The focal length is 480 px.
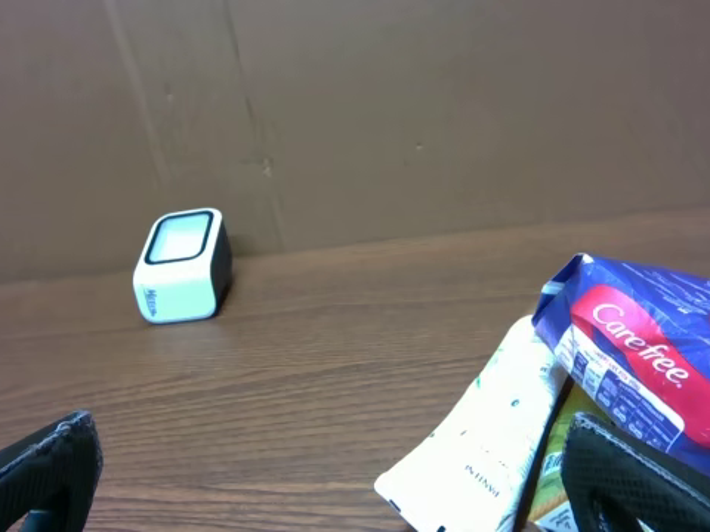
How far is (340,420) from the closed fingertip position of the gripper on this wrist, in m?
0.272

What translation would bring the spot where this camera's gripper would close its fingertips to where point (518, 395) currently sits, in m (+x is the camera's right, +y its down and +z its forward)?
(0.106, 0.046, 0.208)

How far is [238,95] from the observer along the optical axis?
22.47 inches

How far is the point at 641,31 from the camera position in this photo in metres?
0.509

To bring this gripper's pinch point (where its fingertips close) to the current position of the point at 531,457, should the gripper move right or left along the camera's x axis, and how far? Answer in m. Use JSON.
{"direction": "right", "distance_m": 0.102}

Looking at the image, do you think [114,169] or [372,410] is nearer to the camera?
[372,410]

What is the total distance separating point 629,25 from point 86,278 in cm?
74.9

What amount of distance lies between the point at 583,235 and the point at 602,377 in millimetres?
361

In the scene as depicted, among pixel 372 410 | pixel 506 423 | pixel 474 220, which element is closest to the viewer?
pixel 506 423

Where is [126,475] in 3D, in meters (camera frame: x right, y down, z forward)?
(-0.165, 0.151, 0.335)

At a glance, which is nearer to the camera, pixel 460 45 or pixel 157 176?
pixel 460 45

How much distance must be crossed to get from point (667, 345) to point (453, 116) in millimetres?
405

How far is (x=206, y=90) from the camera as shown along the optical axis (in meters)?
0.571

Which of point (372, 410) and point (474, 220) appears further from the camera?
point (474, 220)

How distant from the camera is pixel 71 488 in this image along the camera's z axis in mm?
83

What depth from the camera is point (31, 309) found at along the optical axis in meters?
0.611

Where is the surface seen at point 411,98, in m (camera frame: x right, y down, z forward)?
(0.065, -0.194, 0.556)

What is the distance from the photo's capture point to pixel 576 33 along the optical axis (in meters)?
0.514

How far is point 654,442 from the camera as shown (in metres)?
0.210

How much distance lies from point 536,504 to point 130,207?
0.607 metres

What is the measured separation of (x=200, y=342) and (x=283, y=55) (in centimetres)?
33.6

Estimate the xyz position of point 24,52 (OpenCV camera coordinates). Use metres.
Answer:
(-0.413, -0.267, 0.569)

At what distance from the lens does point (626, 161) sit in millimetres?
565

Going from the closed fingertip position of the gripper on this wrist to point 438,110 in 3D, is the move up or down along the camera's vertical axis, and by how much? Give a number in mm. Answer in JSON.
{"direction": "up", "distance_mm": 215}

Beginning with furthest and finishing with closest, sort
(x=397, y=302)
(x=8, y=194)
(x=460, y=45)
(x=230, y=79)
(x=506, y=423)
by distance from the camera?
(x=8, y=194) → (x=230, y=79) → (x=460, y=45) → (x=397, y=302) → (x=506, y=423)

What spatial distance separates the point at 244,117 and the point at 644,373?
50.5cm

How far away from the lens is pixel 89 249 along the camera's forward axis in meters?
0.684
